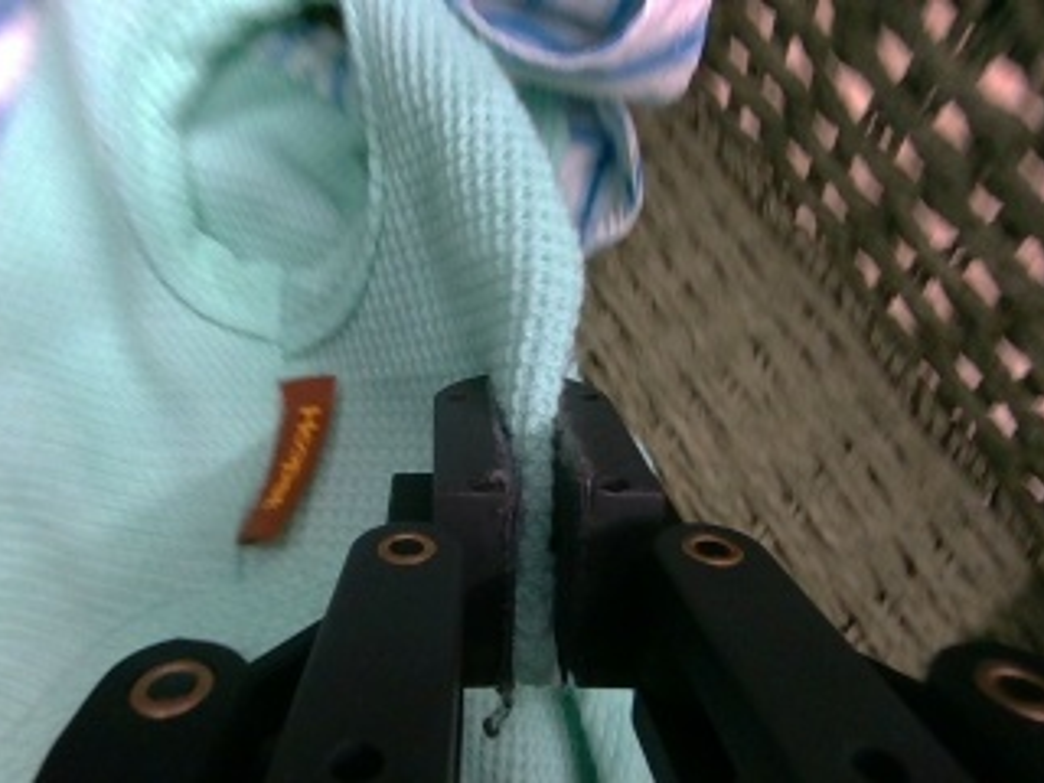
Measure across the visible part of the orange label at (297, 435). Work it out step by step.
Actual size ≈ 3.0 cm
Endpoints: (265, 540), (315, 378)
Size in the image = sqrt((315 - 265)^2 + (540 - 378)^2) = 170 px
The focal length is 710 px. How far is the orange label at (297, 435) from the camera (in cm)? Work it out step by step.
Depth = focal length * actual size / size in the image = 710 * 3.0 / 170 = 12.5 cm
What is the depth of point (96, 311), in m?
0.129
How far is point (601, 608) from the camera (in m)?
0.078
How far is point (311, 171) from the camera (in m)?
0.135
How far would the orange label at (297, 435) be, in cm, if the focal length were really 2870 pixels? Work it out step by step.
Depth = focal length * actual size / size in the image = 2870 * 3.0 / 170 = 50.6 cm
